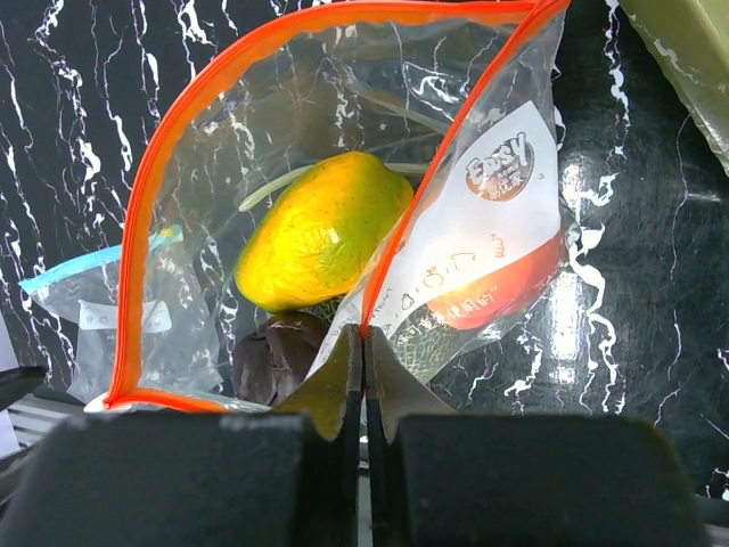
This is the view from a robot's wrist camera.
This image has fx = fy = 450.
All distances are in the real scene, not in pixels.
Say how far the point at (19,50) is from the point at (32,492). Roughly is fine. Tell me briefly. approx 0.59 m
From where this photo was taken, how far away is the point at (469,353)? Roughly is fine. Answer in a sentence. I'd say 0.37 m.
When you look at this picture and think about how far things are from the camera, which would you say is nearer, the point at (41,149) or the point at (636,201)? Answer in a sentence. The point at (636,201) is closer.
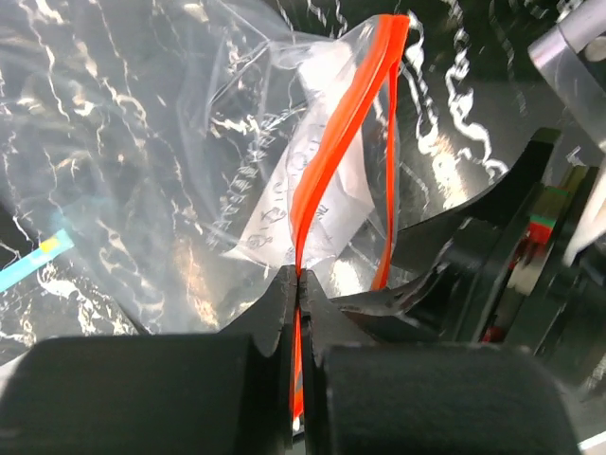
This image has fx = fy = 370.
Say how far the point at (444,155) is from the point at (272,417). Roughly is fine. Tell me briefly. approx 0.32 m
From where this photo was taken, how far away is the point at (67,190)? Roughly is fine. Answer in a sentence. I'd say 0.31 m.
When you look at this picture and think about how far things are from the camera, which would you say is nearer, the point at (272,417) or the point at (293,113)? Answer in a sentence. The point at (272,417) is closer.
